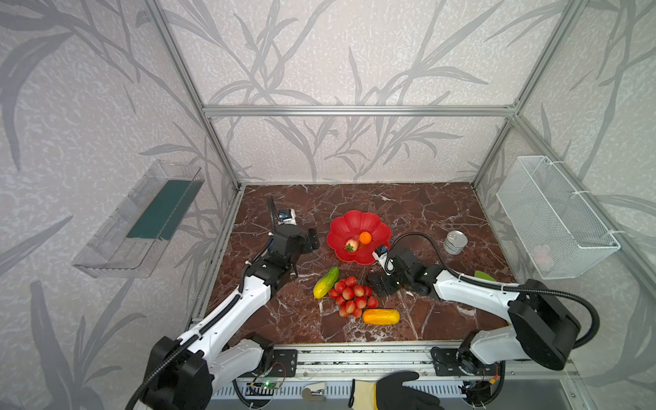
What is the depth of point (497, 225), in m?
1.132
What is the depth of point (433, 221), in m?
1.099
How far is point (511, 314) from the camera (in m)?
0.447
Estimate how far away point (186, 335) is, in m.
0.429
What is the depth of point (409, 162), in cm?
119.8
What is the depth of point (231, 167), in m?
1.178
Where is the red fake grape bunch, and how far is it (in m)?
(350, 298), 0.832 m
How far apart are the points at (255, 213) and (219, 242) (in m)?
0.192
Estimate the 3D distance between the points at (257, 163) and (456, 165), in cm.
94.9
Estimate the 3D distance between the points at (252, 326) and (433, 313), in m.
0.604
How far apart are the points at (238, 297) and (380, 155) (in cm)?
86.6
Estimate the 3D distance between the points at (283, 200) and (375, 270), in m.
0.534
